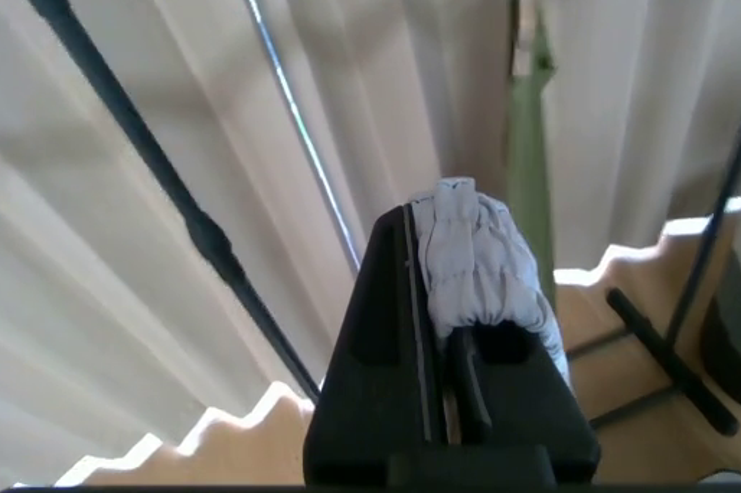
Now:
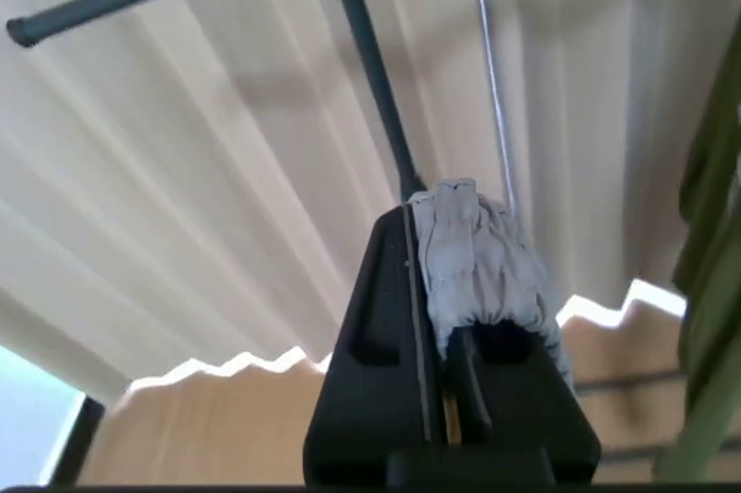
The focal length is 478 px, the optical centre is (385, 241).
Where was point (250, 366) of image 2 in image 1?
[95, 473]
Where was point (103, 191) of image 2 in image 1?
out of view
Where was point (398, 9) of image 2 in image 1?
[181, 48]
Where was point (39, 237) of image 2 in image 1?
out of view
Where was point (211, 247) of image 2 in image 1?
[7, 342]
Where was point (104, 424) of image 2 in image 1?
out of view
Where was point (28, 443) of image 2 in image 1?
out of view
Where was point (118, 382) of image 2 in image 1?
out of view
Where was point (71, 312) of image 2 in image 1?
out of view
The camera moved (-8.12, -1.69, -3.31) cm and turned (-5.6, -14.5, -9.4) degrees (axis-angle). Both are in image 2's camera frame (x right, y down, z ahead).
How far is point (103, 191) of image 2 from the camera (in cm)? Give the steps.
In image 1: out of view, so can't triangulate
Depth ≈ 92.8 cm
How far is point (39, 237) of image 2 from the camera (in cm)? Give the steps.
In image 1: out of view, so can't triangulate
Depth ≈ 102.4 cm
